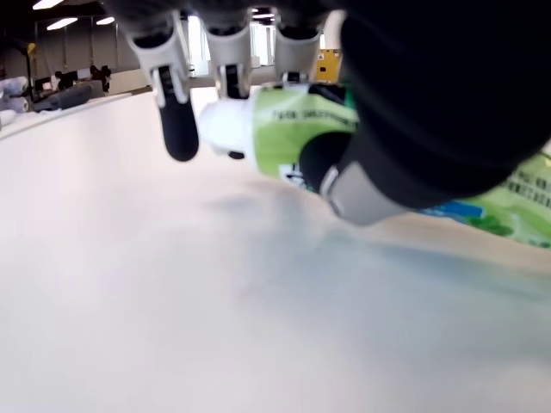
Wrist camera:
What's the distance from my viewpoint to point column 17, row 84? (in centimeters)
It's about 66.5cm away.
